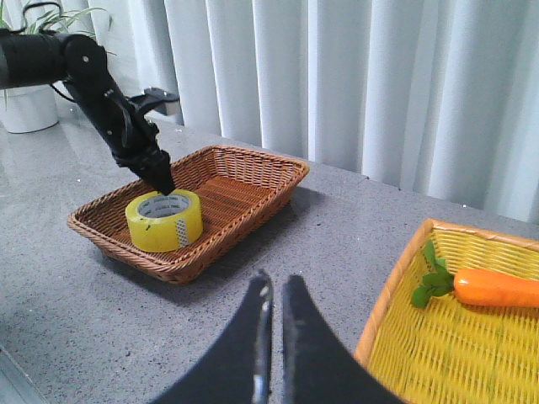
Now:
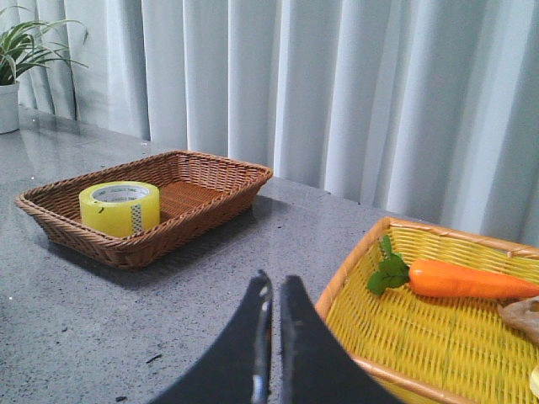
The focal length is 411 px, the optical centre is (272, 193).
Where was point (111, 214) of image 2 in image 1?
[157, 230]
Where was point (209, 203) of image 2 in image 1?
[248, 212]
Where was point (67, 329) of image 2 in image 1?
[130, 353]
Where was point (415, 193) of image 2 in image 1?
[459, 176]
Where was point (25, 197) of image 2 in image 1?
[76, 217]
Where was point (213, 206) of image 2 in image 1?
[253, 215]
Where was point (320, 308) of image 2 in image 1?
[365, 341]
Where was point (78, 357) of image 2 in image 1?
[143, 383]
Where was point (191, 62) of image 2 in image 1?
[218, 48]
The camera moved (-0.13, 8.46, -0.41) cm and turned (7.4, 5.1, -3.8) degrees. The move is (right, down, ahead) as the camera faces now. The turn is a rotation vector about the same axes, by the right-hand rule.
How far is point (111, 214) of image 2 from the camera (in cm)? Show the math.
Match in image 1: (157, 230)
Lens distortion: small
Corrected for the turn = (157, 230) rotated by (-7.4, -5.1, 3.8) degrees = (110, 277)
Disparity in y = 277 - 214 = 63 px
Pixels from centre = 277 - 193 = 84 px
Depth = (focal length · move down - pixels from centre · move ahead) / disparity = (411 · 8.46 - 84 · (-0.41)) / 63 = (3477.06 - (-34.44)) / 63 = 3511.5 / 63 = 55.7 cm
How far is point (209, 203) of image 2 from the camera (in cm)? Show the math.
Match in image 1: (248, 212)
Lens distortion: small
Corrected for the turn = (248, 212) rotated by (-7.4, -5.1, 3.8) degrees = (207, 263)
Disparity in y = 263 - 203 = 60 px
Pixels from centre = 263 - 193 = 70 px
Depth = (focal length · move down - pixels from centre · move ahead) / disparity = (411 · 8.46 - 70 · (-0.41)) / 60 = (3477.06 - (-28.7)) / 60 = 3505.76 / 60 = 58.4 cm
